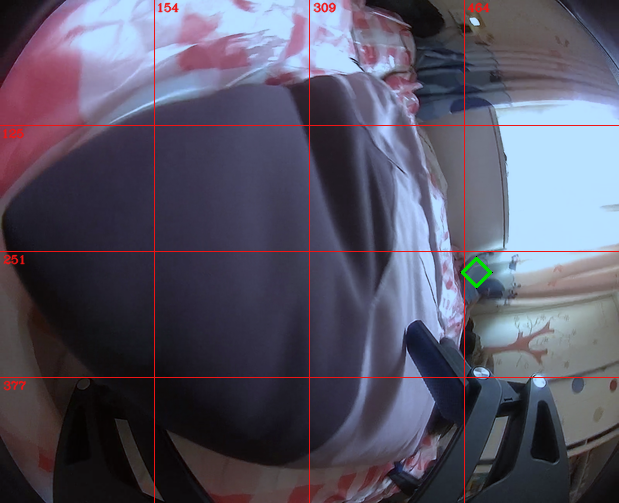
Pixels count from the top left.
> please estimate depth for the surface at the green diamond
129 cm.
